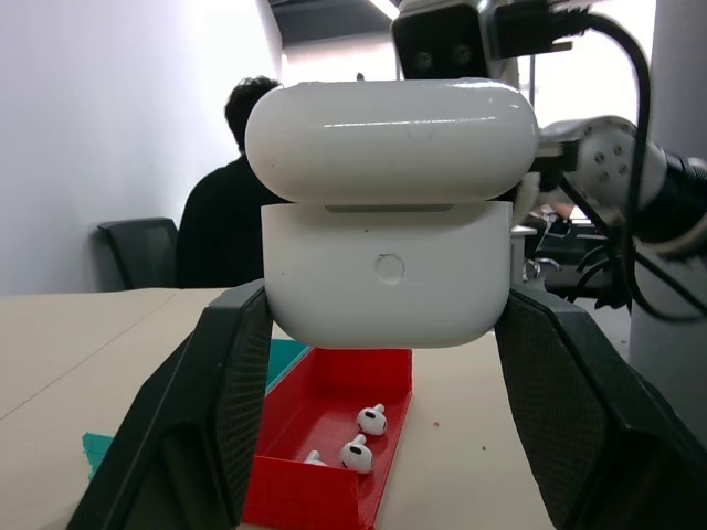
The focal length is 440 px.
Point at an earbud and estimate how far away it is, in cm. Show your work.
Pixel: (371, 422)
Edge pixels: (369, 407), (374, 434)
Apparent size = √((374 − 369)² + (434 − 407)²) = 27 px
Actual size ≈ 1.8 cm
Distance = focal length × actual size ÷ apparent size = 440 × 1.8 ÷ 27 = 29.3 cm
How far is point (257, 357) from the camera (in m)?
0.083
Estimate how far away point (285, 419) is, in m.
0.309
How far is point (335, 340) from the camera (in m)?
0.090
